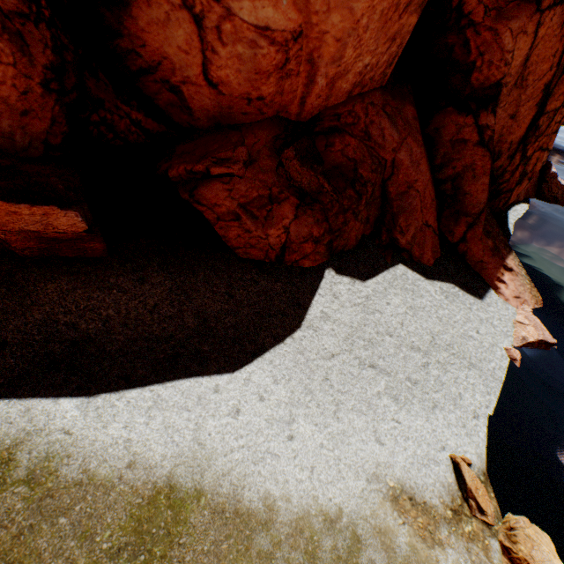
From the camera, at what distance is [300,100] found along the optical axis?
11367mm

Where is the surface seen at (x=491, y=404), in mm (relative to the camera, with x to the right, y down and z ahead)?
(7781, 4538, 10484)

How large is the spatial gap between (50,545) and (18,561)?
0.48 meters

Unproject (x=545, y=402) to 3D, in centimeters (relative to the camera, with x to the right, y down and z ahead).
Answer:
(1040, 476, 1115)

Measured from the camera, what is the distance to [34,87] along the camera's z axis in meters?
8.56

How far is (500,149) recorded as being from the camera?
1802 cm

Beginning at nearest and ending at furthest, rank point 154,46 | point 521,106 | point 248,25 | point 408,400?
1. point 408,400
2. point 248,25
3. point 154,46
4. point 521,106

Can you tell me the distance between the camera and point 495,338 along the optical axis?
41.6ft

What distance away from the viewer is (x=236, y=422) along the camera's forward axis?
22.9 feet

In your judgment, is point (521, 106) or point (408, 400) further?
point (521, 106)

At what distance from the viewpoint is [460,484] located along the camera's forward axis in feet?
26.2

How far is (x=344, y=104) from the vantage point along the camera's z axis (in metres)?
11.7

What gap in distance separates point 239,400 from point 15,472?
15.1 ft

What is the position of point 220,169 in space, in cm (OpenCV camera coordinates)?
(-204, -375, 941)

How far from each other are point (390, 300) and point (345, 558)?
762 centimetres

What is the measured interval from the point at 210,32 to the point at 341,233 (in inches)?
331

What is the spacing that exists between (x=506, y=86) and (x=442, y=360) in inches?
574

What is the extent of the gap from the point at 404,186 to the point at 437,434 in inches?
377

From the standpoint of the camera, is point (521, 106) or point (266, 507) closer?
point (266, 507)

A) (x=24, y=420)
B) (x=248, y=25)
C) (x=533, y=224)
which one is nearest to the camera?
(x=24, y=420)

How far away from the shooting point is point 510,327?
13688mm

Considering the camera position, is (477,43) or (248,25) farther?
(477,43)

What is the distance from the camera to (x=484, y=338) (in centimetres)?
1230
